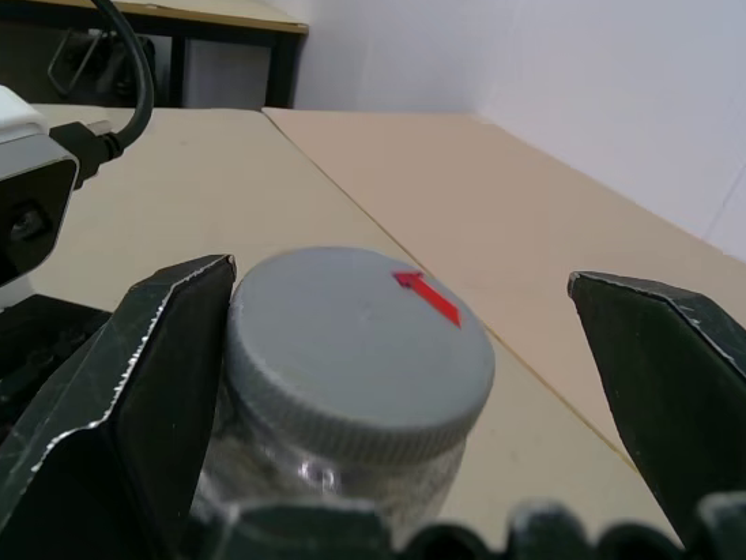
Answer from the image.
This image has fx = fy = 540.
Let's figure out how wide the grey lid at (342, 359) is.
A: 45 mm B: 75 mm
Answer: A: 45 mm
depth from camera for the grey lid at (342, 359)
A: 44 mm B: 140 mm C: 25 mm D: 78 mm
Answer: D: 78 mm
